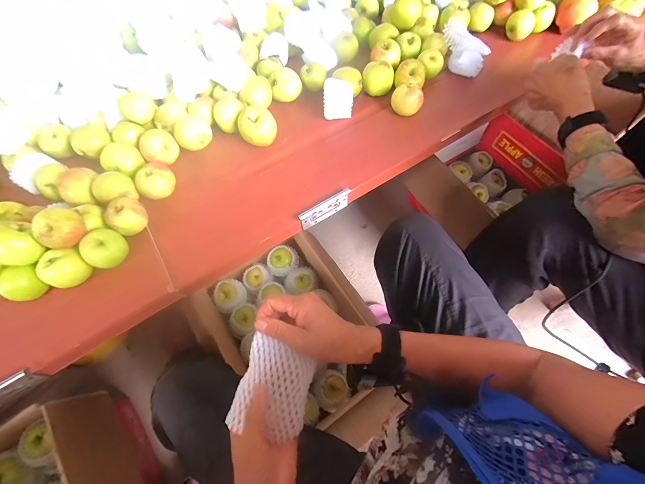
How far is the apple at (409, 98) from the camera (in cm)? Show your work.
Opposite edges: (390, 100), (423, 100)
Actual span ≈ 6.9 cm
Span in the image = 423 - 390 = 33 px
Focal length ≈ 290 px
Distance from the camera = focal length * actual span / span in the image = 290 * 6.9 / 33 = 60.6 cm
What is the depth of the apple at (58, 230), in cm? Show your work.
Opposite edges: (30, 228), (86, 228)
Actual span ≈ 8.3 cm
Span in the image = 86 - 30 = 56 px
Distance from the camera = focal length * actual span / span in the image = 290 * 8.3 / 56 = 43.0 cm
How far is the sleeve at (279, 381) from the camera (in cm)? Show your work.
Opposite edges: (266, 335), (233, 433)
Actual span ≈ 11.1 cm
Span in the image = sqrt((266 - 233)^2 + (433 - 335)^2) = 103 px
Distance from the camera = focal length * actual span / span in the image = 290 * 11.1 / 103 = 31.3 cm
